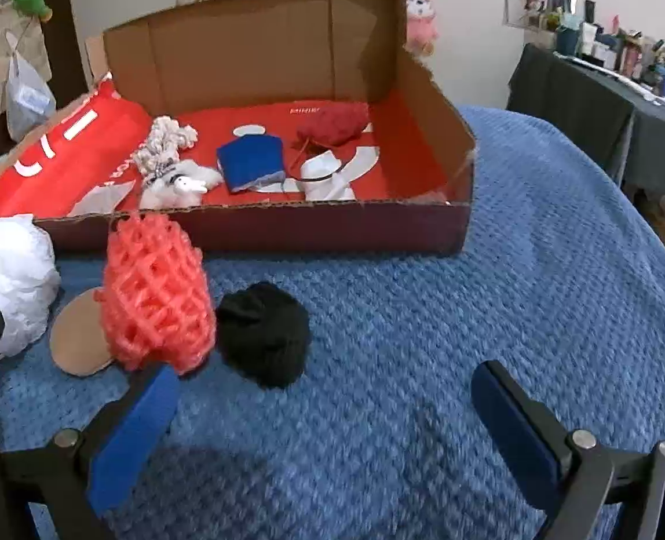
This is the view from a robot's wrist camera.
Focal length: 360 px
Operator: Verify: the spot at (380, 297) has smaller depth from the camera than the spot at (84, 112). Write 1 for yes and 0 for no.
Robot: 1
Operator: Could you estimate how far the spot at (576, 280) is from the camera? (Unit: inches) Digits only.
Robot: 7.0
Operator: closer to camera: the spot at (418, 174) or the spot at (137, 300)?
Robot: spot at (137, 300)
